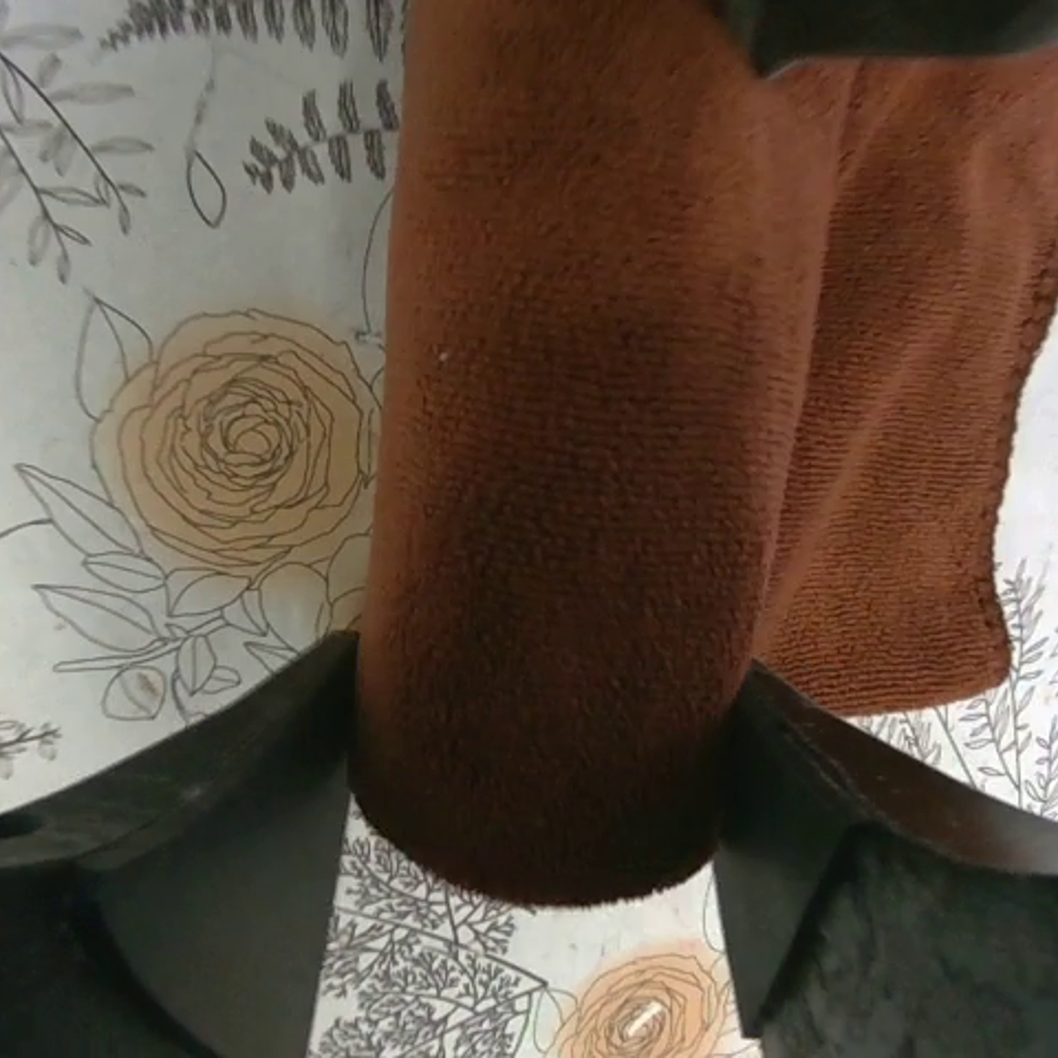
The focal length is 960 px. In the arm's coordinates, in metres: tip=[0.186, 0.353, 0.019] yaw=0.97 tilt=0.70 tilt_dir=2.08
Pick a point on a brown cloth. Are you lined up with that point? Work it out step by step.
Brown cloth: at (724, 263)
Where the gripper would land if lowered straight down: (523, 651)
Gap right in the picture ≈ 0.010 m
Gap up in the picture ≈ 0.058 m
Picture right, in the arm's axes = (cos(yaw), sin(yaw)) = (cos(0.97), sin(0.97)) = (0.565, 0.825)
Picture up, in the arm's axes = (-sin(yaw), cos(yaw)) = (-0.825, 0.565)
Move = gap right × picture right + gap up × picture up = 0.010 × (0.565, 0.825) + 0.058 × (-0.825, 0.565) = (-0.042, 0.041) m
Goal = tip + move = (0.186, 0.353) + (-0.042, 0.041) = (0.144, 0.394) m
Length of the move = √((-0.042)² + 0.041²) = 0.059 m
Lined up (within 0.02 m)? 0.059 ≥ 0.02, so no
